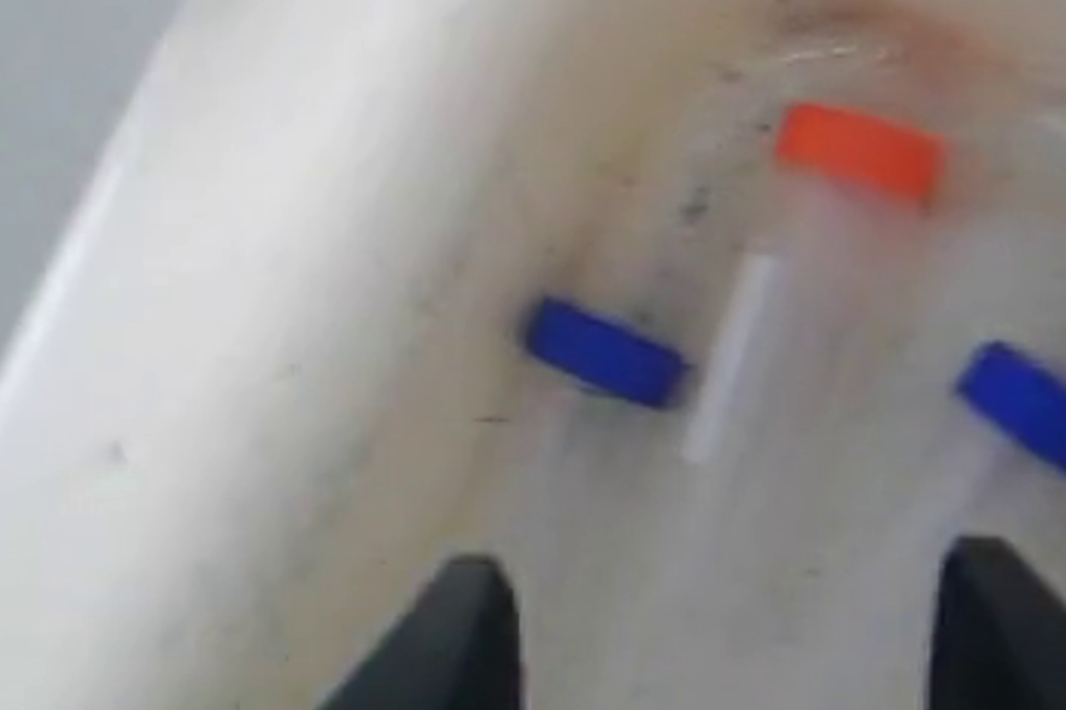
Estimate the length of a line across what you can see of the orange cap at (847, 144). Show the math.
True size ≈ 3.5 cm
Endpoints: (783, 125), (939, 173)
Size in the image = √((939 - 783)² + (173 - 125)²) = 163 px
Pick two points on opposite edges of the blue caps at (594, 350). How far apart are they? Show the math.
True size ≈ 3.8 cm
Endpoints: (526, 317), (679, 393)
Size in the image = √((679 - 526)² + (393 - 317)²) = 171 px
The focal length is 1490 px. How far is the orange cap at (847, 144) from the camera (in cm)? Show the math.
Distance = focal length · true size / size in the image = 1490 · 3.5 / 163 = 32.0 cm
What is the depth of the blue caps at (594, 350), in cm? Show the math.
Distance = focal length · true size / size in the image = 1490 · 3.8 / 171 = 33.1 cm
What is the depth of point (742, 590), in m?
0.32
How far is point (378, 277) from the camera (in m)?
0.28
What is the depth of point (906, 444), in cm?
31.3
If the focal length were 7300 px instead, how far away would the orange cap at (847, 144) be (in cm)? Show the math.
Distance = focal length · true size / size in the image = 7300 · 3.5 / 163 = 156.7 cm
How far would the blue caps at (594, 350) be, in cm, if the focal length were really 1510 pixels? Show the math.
Distance = focal length · true size / size in the image = 1510 · 3.8 / 171 = 33.6 cm
